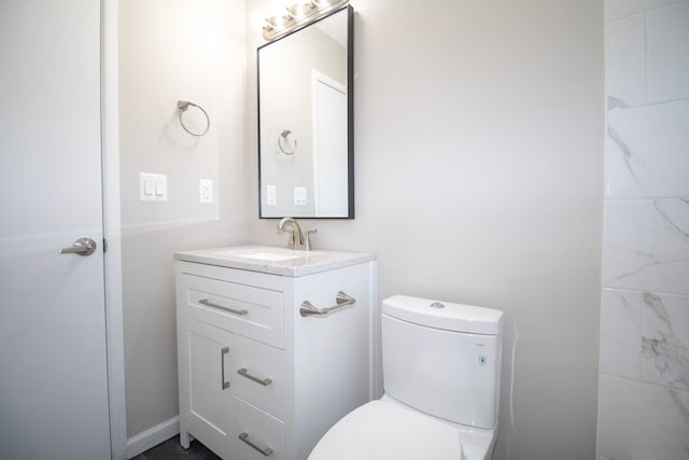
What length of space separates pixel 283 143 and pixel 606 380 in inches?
65.0

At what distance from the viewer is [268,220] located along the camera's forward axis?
5.82 feet

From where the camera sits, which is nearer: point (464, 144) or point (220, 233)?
point (464, 144)

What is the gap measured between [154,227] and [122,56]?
0.77 meters

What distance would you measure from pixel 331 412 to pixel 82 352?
1.07 meters

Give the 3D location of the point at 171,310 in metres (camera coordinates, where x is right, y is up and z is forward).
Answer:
(-0.88, -0.41, 1.52)

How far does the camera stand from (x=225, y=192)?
175 centimetres

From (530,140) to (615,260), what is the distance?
44cm

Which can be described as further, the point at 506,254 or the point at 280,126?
the point at 280,126

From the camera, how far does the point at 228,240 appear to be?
5.83 feet

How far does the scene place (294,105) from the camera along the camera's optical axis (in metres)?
1.61

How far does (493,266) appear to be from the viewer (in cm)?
108

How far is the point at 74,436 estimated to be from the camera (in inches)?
48.7

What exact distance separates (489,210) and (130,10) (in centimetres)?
178

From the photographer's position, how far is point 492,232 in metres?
1.08

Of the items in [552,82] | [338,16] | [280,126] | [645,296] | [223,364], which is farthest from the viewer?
[280,126]

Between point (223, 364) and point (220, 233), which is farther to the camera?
point (220, 233)

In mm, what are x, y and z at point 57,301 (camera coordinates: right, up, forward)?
(-1135, -281, 1179)

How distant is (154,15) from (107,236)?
1.07 metres

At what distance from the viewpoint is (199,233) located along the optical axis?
64.1 inches

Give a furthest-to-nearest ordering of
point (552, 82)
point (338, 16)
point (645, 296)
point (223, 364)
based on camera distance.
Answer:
point (338, 16) → point (223, 364) → point (552, 82) → point (645, 296)

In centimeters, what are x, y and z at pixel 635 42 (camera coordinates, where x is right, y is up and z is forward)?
(78, 50, 79)

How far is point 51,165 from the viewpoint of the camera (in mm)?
1152
